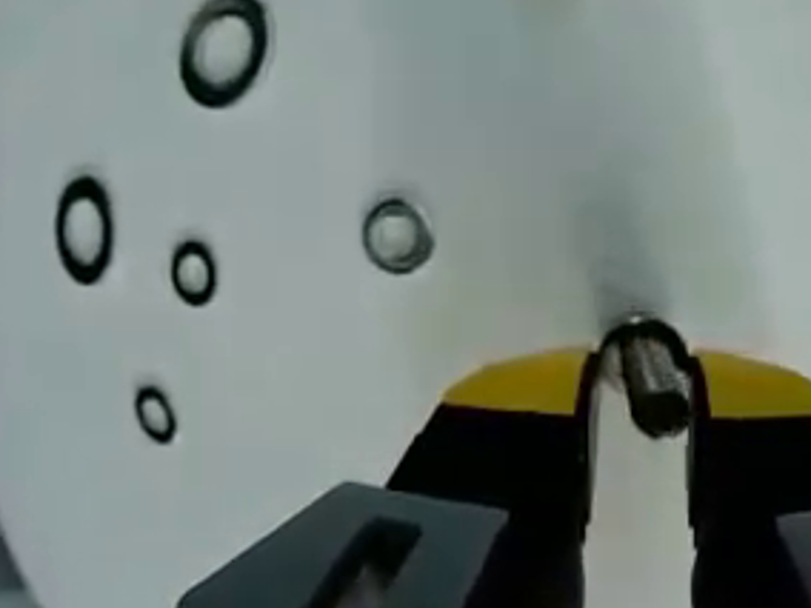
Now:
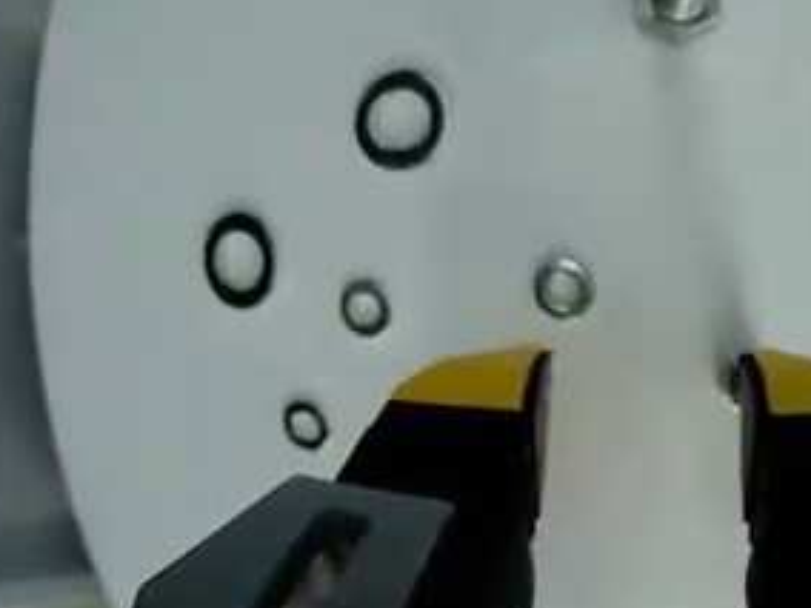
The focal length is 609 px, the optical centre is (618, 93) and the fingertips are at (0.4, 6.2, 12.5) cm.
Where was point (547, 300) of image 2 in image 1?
[377, 249]
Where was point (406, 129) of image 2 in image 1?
[230, 59]
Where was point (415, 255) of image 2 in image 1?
[243, 205]
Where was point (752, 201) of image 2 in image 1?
[640, 107]
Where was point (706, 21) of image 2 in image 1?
out of view
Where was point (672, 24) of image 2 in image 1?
out of view
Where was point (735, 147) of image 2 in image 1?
[611, 39]
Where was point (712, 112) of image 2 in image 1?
[579, 2]
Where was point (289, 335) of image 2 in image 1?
[132, 311]
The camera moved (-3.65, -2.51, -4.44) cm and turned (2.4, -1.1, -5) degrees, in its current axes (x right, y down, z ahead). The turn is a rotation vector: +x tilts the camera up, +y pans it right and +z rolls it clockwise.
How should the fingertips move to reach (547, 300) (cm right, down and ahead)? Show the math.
Match in image 1: (377, 249)
Lens distortion: noticeable, but triangulation still works here
Without the rotation = (377, 249) rotated by (-2.4, 1.1, 5) degrees = (374, 254)
Parallax in x = 374 - 547 = -173 px
Pixels from centre = 374 - 618 = -244 px
Depth = (focal length × move right - pixels from centre × move ahead) / parallax = (609 × (-3.65) - (-244) × (-4.44)) / (-173) = (-2222.85 - 1083.36) / (-173) = -3306.21 / (-173) = 19.1 cm
Right of the camera ≈ -2.3 cm
Down from the camera ≈ 6.8 cm
From the fingertips = (right, down, depth) - fingertips = (-2.3, 6.8, 19.1) - (0.4, 6.2, 12.5) = (-2.7, 0.6, 6.6) cm
Would closing now pinch that exact spot? no
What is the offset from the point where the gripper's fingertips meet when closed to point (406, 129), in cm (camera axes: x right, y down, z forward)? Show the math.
Match in image 1: (230, 59)
Lens distortion: too large to triangulate
Depth by eye ≈ 19.8 cm
Right of the camera ≈ -7.2 cm
Down from the camera ≈ 1.3 cm
From the fingertips = (right, down, depth) - fingertips = (-7.2, 1.3, 19.8) - (0.4, 6.2, 12.5) = (-7.6, -4.9, 7.3) cm
Would closing now pinch that exact spot? no
